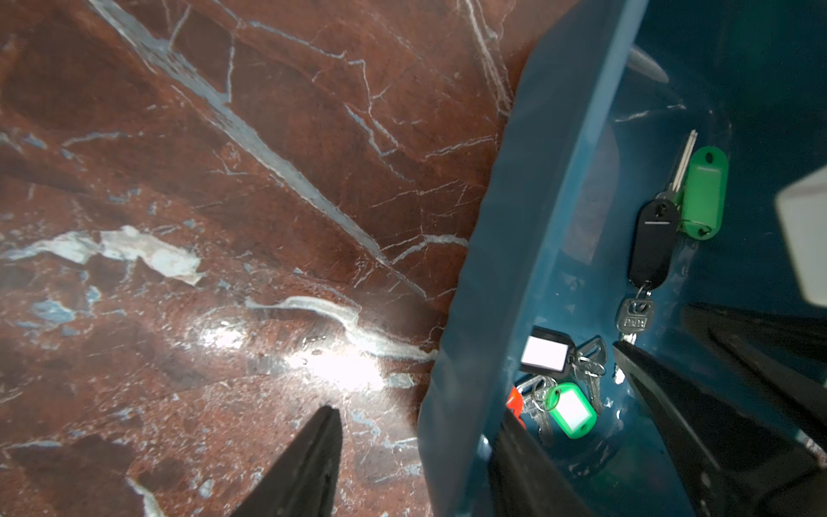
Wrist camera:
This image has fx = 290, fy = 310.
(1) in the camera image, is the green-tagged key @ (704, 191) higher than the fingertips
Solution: Yes
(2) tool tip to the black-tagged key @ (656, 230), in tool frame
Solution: Right: 5.3 in, up: 1.1 in, forward: 3.4 in
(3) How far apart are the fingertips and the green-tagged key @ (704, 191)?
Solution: Approx. 7.6 in
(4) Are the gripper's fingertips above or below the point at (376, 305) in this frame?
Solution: Below
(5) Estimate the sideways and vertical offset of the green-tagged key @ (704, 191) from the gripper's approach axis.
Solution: Right: 6.4 in, up: 1.8 in
